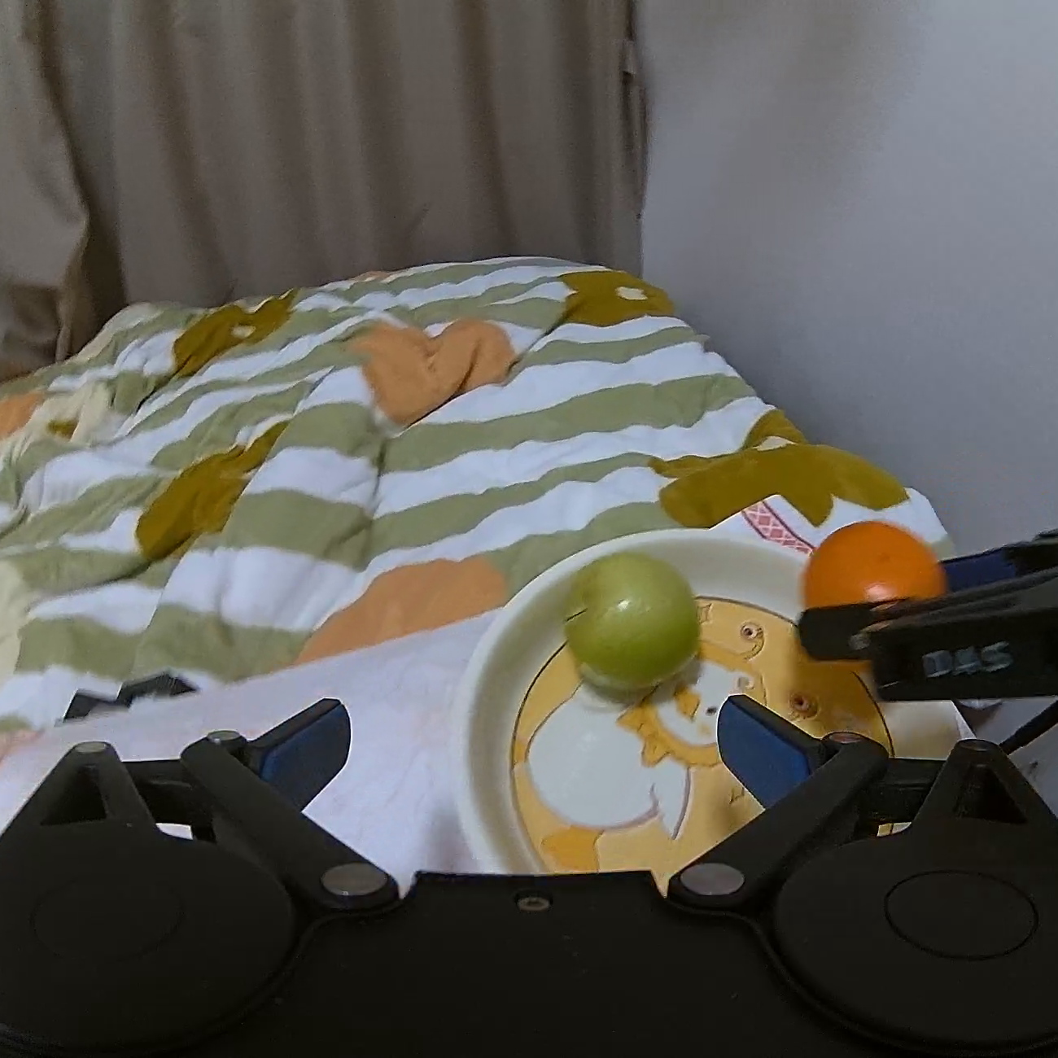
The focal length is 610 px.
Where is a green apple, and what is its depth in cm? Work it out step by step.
Pixel: (632, 622)
Edge pixels: (599, 558), (662, 684)
Size in the image = √((662 - 599)² + (684 - 558)²) = 141 px
Physical size ≈ 5.5 cm
Depth = focal length × physical size / size in the image = 610 × 5.5 / 141 = 23.8 cm
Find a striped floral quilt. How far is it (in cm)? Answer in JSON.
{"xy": [452, 455], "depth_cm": 67.9}
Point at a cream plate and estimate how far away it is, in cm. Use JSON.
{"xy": [500, 651], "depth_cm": 23.4}
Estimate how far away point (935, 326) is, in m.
0.58
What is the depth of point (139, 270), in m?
0.94
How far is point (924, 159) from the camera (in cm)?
47.8
